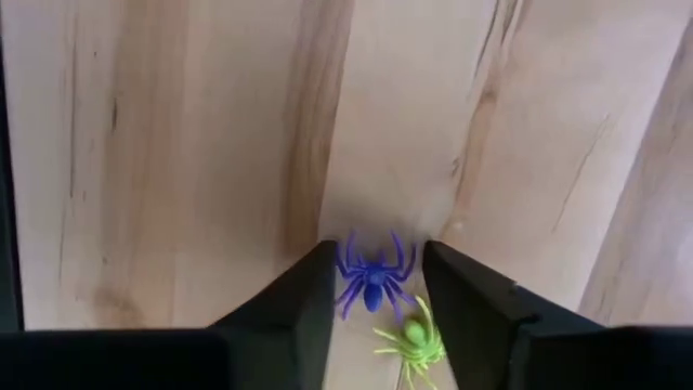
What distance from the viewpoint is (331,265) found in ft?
0.29

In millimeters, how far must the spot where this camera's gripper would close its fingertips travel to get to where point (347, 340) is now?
33

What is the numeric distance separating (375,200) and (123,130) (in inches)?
2.95

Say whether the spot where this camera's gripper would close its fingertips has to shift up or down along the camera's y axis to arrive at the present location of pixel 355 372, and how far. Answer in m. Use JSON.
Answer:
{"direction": "down", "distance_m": 0.042}

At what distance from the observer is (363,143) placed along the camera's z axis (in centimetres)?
10.0

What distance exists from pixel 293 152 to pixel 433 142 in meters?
0.04

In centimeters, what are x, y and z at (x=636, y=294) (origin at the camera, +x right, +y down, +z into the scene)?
(8.9, 3.1, 11.0)

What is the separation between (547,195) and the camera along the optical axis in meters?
0.10

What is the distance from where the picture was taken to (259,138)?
0.327 feet

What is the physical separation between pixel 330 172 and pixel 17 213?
9.7 cm

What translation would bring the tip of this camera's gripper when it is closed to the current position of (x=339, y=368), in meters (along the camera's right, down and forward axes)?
(-0.015, 0.040, 0.009)

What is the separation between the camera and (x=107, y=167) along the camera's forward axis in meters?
0.10

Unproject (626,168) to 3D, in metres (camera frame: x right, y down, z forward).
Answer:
(0.078, -0.008, 0.100)

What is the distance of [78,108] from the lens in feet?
0.32

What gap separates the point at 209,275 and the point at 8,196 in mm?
63

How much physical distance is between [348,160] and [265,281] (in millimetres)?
46

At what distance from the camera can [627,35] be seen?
0.09 metres

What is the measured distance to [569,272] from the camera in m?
0.11

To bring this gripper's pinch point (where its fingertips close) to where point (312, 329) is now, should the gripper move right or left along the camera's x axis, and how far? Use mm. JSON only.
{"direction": "left", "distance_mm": 19}

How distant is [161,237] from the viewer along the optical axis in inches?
4.24

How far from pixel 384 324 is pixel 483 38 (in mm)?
89

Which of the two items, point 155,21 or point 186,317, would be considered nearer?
point 155,21

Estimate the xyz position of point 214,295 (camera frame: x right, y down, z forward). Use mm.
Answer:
(-44, 32, 112)
